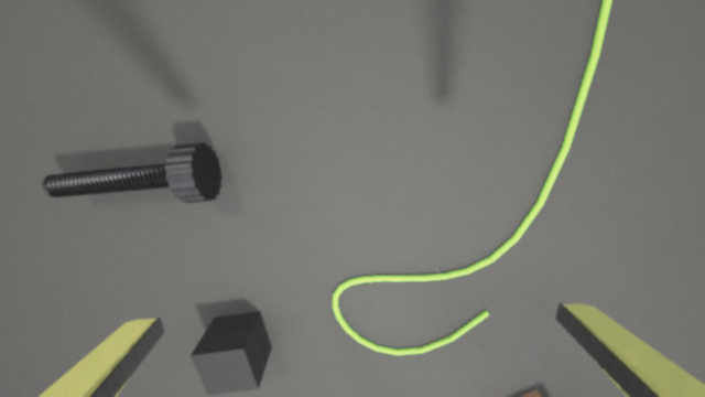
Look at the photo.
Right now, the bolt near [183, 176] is 10.4 cm from the gripper tips.
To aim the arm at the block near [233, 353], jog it 6.7 cm left and 8.1 cm down.
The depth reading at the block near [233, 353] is 16.3 cm.
